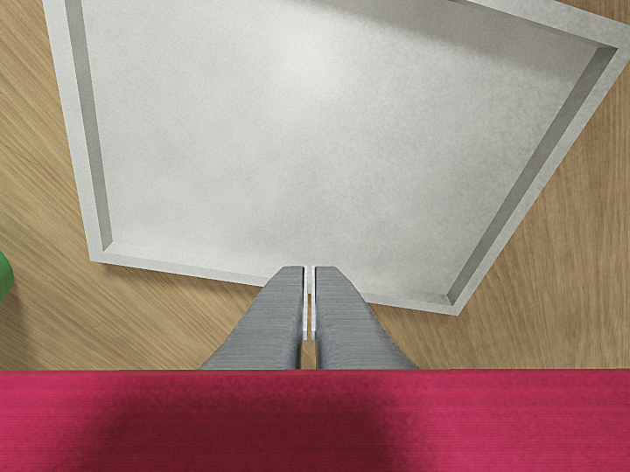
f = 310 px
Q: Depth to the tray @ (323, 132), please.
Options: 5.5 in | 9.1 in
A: 5.5 in
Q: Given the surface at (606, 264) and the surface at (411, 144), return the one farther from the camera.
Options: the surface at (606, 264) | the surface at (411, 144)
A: the surface at (606, 264)
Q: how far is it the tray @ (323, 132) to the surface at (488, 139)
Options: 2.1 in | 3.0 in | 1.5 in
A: 3.0 in
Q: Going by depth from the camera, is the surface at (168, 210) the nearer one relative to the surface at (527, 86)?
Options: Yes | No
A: No
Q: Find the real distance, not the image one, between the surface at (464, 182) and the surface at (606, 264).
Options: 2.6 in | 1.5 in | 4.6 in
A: 4.6 in
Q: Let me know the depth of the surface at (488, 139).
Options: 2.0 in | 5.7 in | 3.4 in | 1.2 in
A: 5.7 in
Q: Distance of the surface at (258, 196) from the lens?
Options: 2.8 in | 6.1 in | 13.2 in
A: 6.1 in
